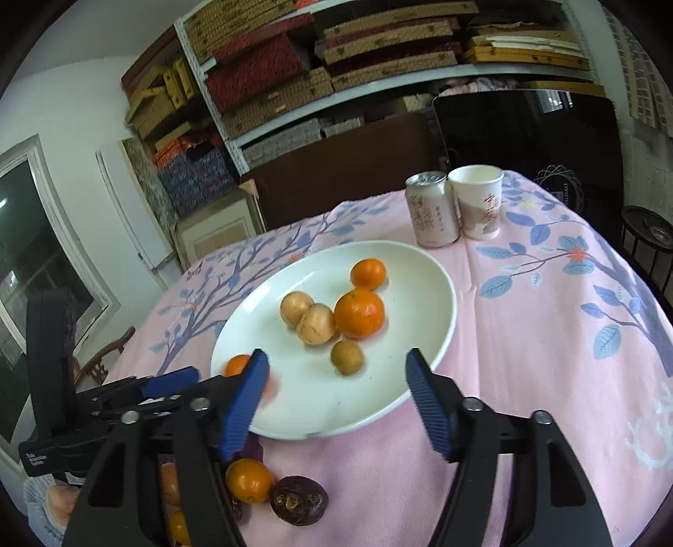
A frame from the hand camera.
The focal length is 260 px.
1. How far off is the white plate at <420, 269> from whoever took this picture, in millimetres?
Its depth is about 262 millimetres.
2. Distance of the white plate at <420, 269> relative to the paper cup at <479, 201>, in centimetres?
Roughly 11.6 centimetres.
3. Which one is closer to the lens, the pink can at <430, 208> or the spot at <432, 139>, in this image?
The pink can at <430, 208> is in front.
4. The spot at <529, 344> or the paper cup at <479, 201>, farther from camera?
The paper cup at <479, 201> is more distant.
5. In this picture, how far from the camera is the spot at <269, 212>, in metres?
Maybe 1.176 metres.
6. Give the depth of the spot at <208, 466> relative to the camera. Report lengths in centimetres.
4.7 centimetres.
